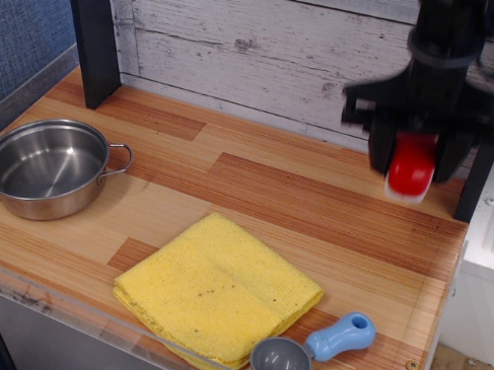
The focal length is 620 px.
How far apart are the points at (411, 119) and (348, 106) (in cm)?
4.0
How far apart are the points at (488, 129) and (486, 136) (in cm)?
0.5
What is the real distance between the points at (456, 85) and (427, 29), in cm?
3.9
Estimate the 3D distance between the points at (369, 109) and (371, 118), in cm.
0.7
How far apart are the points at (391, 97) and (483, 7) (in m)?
0.080
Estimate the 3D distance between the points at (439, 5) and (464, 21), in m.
0.015
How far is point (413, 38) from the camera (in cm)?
34.4
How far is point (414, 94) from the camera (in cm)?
36.4
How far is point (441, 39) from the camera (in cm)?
32.9
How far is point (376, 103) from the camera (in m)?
0.381
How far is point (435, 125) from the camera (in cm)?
38.8
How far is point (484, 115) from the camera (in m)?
0.366
